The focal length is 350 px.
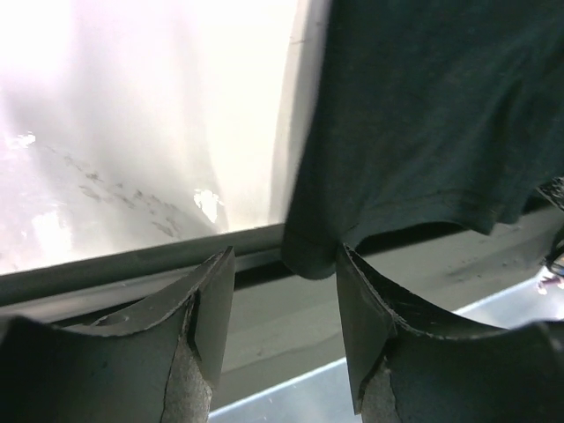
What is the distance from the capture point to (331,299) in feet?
0.684

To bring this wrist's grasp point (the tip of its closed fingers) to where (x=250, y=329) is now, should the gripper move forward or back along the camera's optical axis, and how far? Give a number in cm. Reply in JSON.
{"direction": "forward", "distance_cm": 3.9}

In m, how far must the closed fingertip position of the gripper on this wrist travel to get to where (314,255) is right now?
0.017

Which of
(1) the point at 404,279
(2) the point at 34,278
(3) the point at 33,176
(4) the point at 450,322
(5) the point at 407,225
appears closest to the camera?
(4) the point at 450,322

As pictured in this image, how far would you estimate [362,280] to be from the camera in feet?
0.335

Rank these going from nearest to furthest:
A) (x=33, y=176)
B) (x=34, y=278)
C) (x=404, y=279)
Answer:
(x=33, y=176) < (x=34, y=278) < (x=404, y=279)

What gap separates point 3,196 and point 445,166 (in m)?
0.180

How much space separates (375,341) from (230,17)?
3.58 inches

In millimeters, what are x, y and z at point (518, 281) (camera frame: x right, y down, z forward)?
(251, 74, 370)

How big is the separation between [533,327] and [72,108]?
0.104m

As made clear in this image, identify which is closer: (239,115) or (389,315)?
(389,315)

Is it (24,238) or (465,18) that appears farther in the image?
(465,18)

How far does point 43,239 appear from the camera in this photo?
106 mm

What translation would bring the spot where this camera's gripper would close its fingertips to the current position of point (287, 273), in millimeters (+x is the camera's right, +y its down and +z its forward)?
(2, 12, 28)

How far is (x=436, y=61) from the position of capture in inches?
5.18

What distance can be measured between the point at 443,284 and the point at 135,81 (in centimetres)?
26.5

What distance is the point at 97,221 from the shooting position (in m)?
0.111

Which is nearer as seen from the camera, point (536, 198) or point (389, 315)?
point (389, 315)

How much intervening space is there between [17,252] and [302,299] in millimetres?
133

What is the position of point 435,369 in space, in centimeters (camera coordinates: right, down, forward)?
(2.2, 2.3, 5.1)

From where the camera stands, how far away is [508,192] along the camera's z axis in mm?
187

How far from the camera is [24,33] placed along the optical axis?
0.246 ft

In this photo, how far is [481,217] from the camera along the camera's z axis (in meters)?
0.195

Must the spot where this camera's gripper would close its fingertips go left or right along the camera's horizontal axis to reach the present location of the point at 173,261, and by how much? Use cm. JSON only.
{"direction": "left", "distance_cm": 4.4}

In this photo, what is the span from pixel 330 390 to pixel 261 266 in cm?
20.9

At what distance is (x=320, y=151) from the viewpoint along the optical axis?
130 millimetres

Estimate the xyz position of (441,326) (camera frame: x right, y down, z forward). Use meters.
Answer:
(0.030, 0.022, 0.067)
